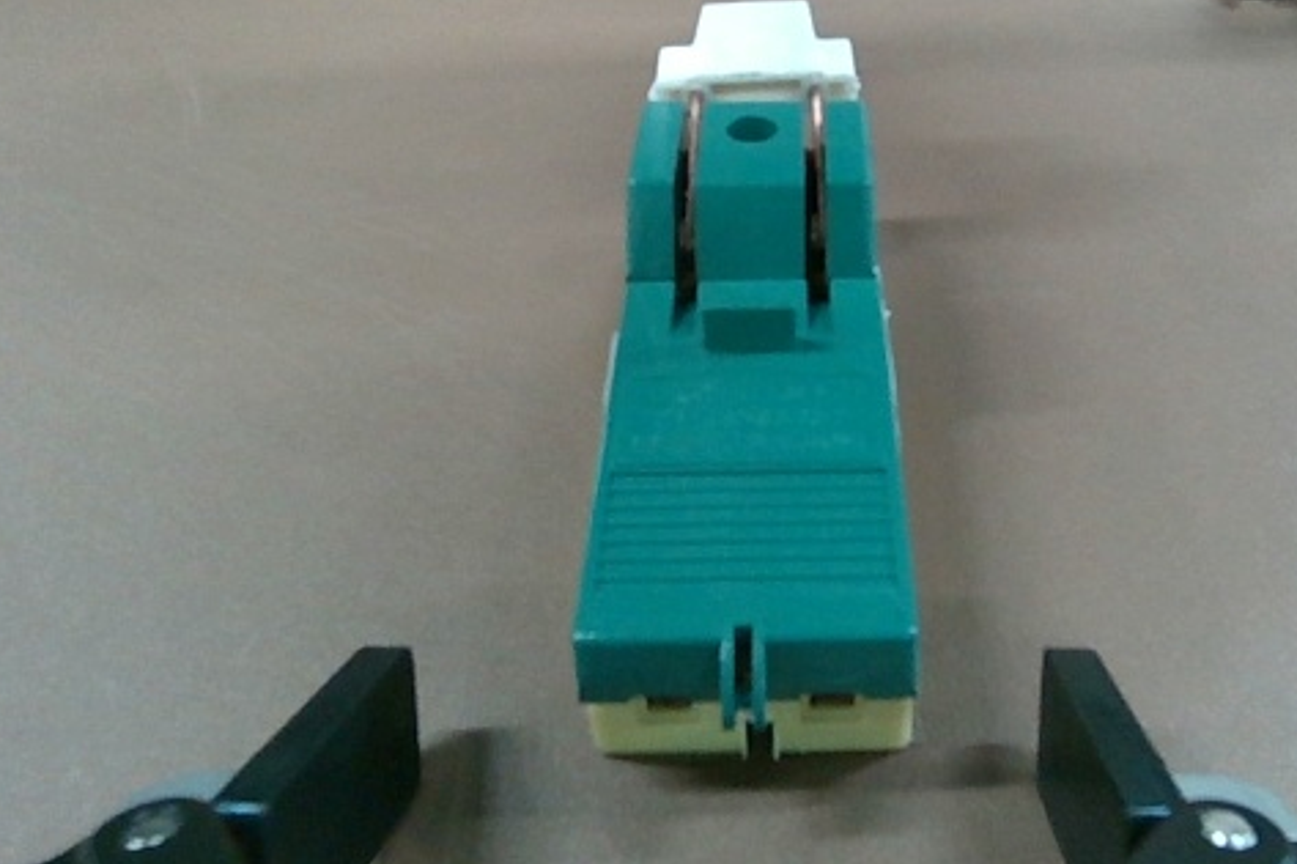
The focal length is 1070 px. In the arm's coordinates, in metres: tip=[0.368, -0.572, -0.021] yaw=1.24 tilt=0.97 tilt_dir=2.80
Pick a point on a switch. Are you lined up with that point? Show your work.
Switch: pixel (749, 437)
Where the gripper would land, going straight down: (731, 712)
Error right in the image ≈ 0.004 m
Error up in the image ≈ 0.019 m
Image right, in the arm's axes = (cos(yaw), sin(yaw)) = (cos(1.24), sin(1.24)) = (0.325, 0.946)
Image up, in the arm's axes = (-sin(yaw), cos(yaw)) = (-0.946, 0.325)
Move = error right × image right + error up × image up = 0.004 × (0.325, 0.946) + 0.019 × (-0.946, 0.325) = (-0.017, 0.010) m
Goal = tip + move = (0.368, -0.572) + (-0.017, 0.010) = (0.351, -0.562) m
Length of the move = √((-0.017)² + 0.010²) = 0.01972 m
Lined up (within 0.02 m)? 0.01972 < 0.02, so yes
